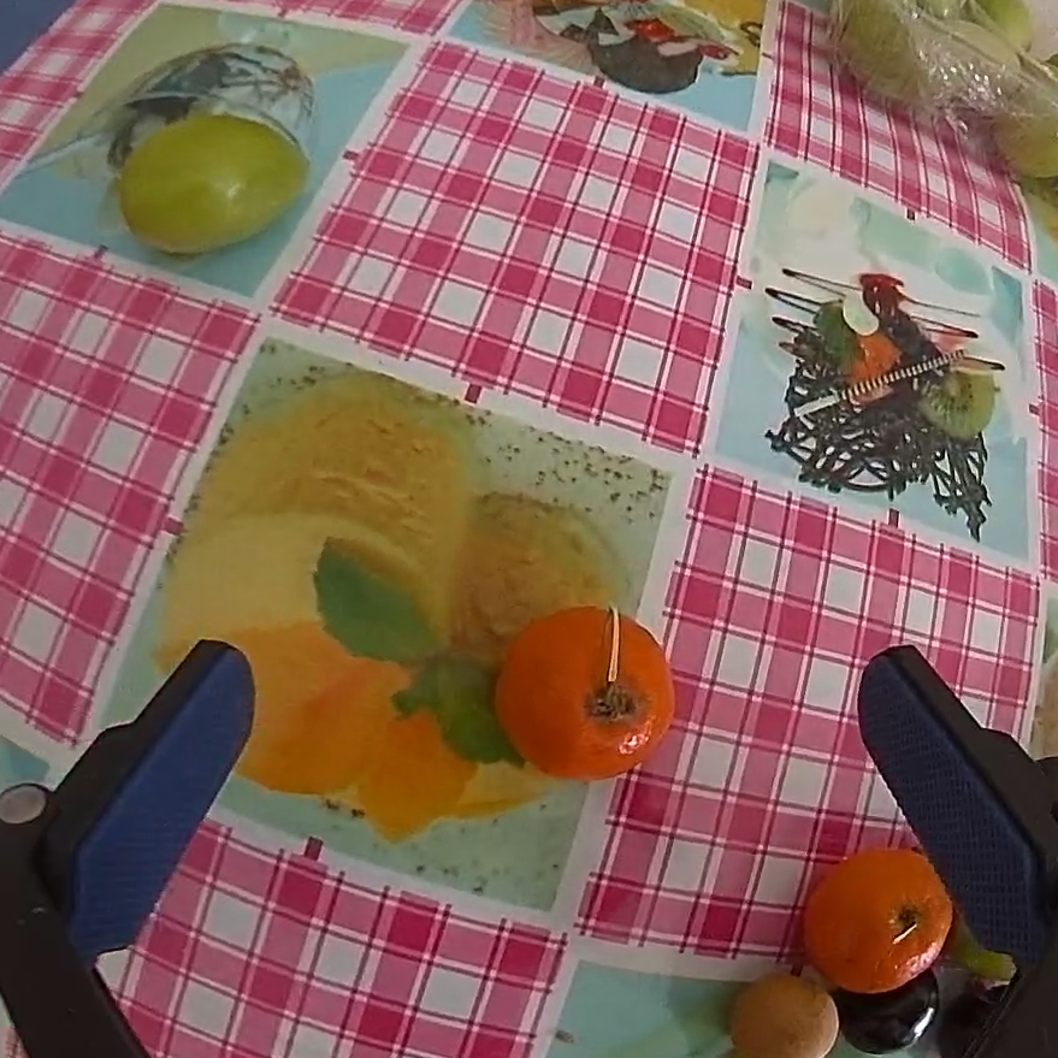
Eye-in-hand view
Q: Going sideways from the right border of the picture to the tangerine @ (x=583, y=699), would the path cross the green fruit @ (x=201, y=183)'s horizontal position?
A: no
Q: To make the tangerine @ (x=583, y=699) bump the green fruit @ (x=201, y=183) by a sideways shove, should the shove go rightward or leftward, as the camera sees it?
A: leftward
